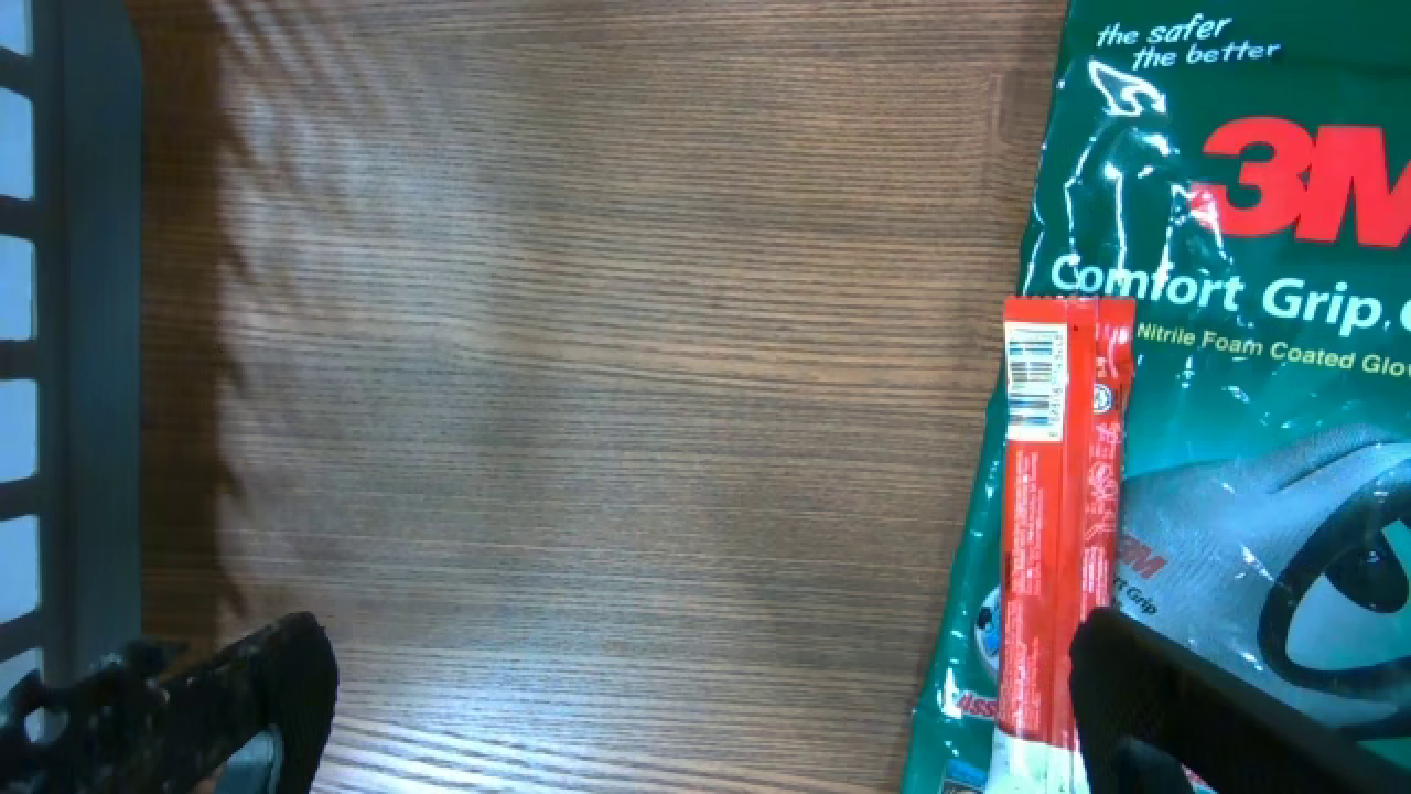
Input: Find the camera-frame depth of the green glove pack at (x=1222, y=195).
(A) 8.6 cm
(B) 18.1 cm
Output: (B)
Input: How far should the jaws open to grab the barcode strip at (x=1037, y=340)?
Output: 1.4 cm
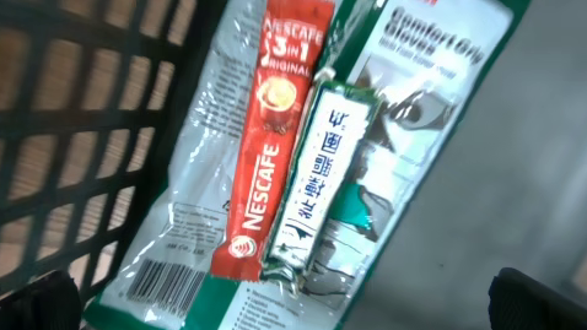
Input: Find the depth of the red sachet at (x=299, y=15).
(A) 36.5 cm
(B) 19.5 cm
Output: (B)
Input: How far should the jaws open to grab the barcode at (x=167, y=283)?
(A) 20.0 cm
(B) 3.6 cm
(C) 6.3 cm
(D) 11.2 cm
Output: (B)
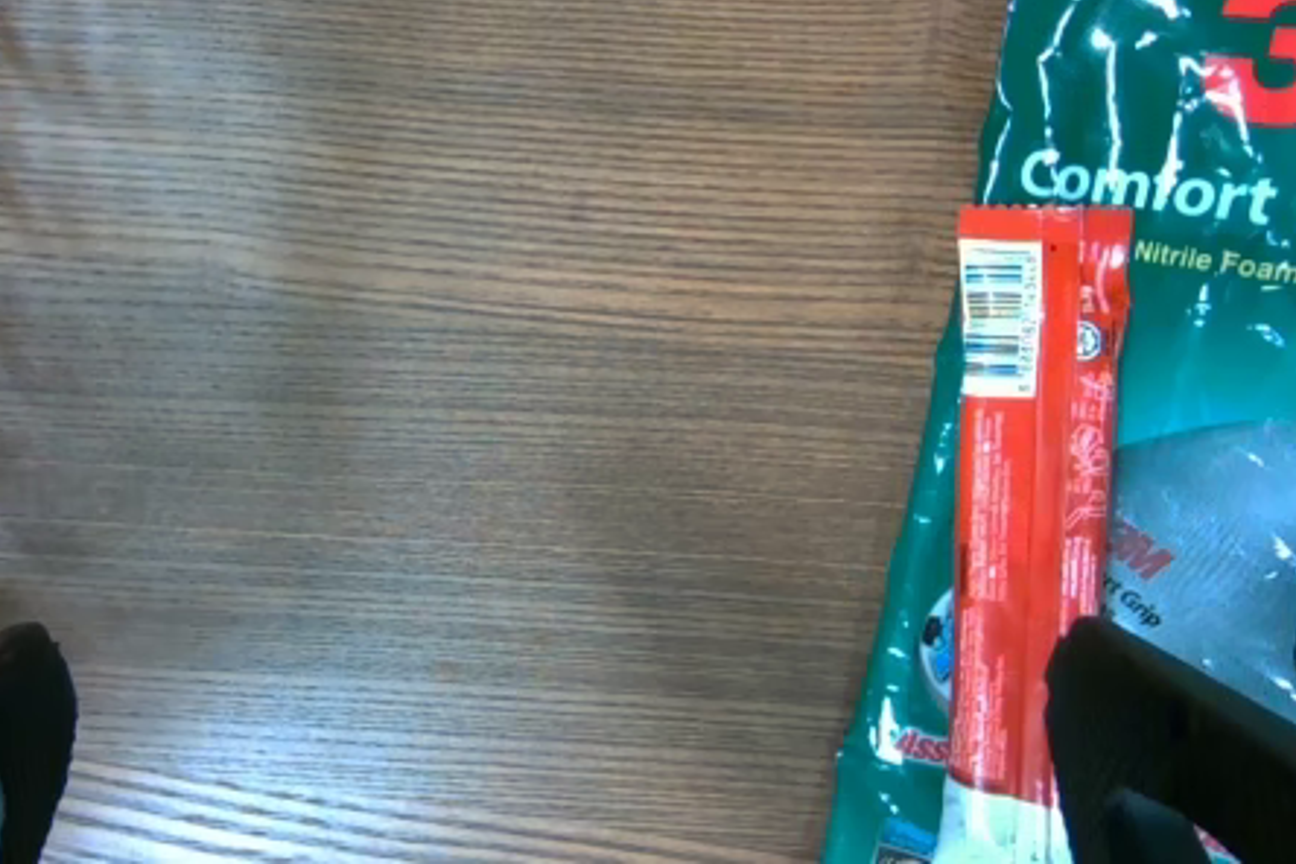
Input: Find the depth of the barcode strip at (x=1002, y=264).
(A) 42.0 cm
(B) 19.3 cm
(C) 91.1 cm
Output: (B)
